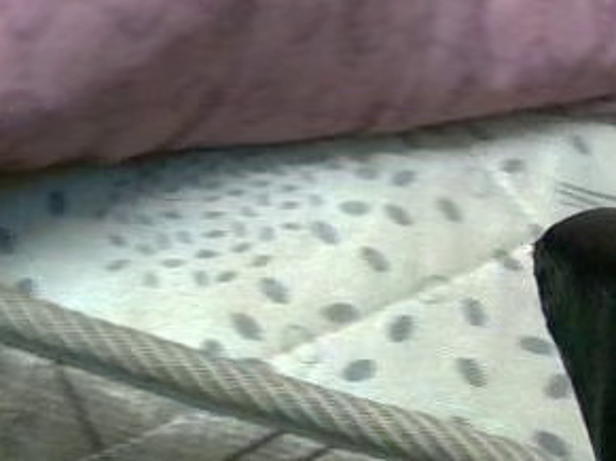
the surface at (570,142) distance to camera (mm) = 274
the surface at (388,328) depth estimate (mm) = 219
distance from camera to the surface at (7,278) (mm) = 199
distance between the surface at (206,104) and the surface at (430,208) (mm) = 75
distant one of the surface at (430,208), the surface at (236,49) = surface at (430,208)
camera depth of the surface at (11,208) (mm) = 207
